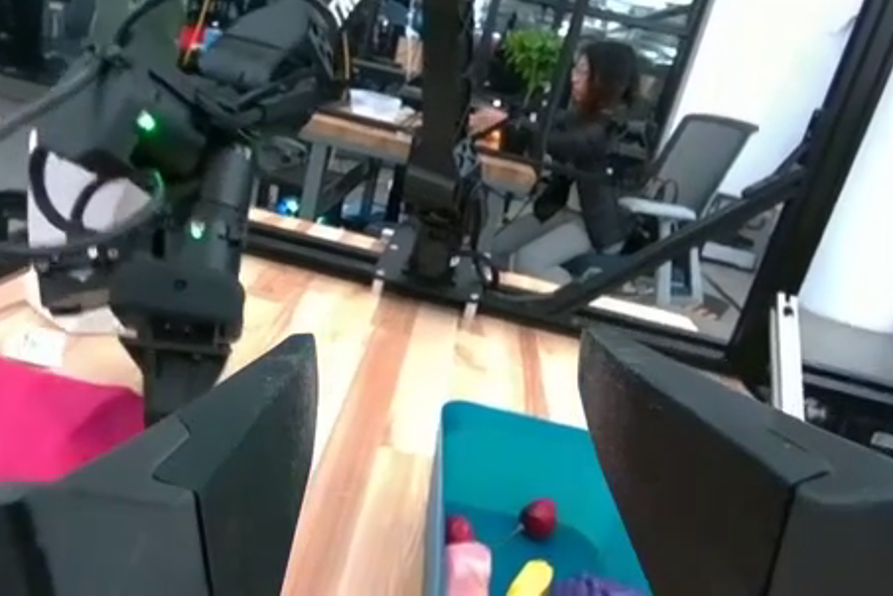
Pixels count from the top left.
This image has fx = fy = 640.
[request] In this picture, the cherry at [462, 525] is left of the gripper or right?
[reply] right
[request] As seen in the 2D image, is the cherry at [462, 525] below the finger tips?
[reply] yes
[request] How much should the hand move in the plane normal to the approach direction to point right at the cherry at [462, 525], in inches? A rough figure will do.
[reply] right: 1 inch, down: 9 inches
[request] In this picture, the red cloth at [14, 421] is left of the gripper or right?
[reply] left
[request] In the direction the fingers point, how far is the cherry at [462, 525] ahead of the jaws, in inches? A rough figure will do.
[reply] 7 inches
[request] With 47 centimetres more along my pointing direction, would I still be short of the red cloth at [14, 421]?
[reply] no
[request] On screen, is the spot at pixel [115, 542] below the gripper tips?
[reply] yes
